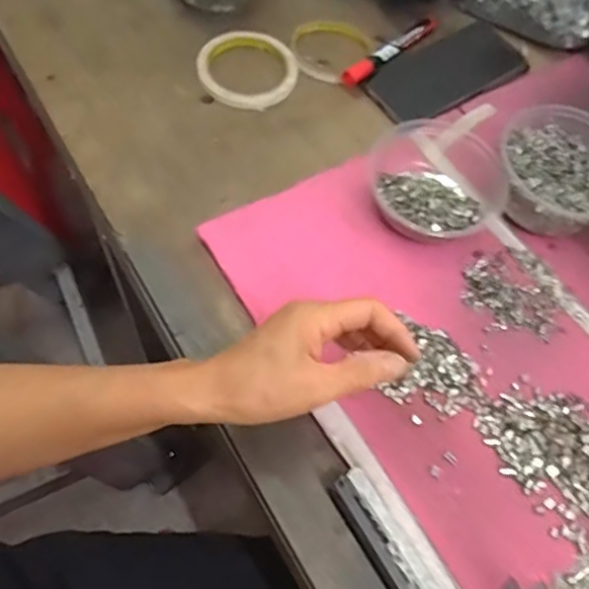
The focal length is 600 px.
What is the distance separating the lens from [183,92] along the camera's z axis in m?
0.567

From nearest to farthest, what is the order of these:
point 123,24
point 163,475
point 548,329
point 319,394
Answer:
1. point 319,394
2. point 548,329
3. point 123,24
4. point 163,475

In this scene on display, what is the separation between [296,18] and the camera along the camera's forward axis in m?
0.642

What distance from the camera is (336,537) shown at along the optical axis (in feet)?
1.325

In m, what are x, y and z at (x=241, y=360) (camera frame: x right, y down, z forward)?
(-0.030, 0.038, 0.343)

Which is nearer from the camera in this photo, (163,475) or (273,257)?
(273,257)

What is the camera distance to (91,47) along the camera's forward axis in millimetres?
577

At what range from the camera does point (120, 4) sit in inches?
24.08

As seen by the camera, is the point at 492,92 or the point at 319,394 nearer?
the point at 319,394

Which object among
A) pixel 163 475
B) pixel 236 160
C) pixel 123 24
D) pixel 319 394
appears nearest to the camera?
pixel 319 394

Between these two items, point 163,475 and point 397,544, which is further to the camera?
point 163,475

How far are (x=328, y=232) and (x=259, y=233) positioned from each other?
0.188 feet

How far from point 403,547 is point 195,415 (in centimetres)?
15.7

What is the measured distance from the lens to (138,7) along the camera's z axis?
0.611 m

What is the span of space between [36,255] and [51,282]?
4.06 inches

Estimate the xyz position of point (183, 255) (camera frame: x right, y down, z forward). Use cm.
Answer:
(-9.2, -3.2, 49.4)

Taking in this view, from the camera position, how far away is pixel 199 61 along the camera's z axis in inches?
22.73

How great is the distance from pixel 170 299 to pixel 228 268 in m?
0.052

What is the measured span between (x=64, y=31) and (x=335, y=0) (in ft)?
0.931

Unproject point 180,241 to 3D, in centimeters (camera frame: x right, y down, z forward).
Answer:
(-9.5, -4.4, 50.0)

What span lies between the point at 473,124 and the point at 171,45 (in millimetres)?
305

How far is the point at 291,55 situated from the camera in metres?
0.600

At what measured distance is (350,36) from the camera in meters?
0.622
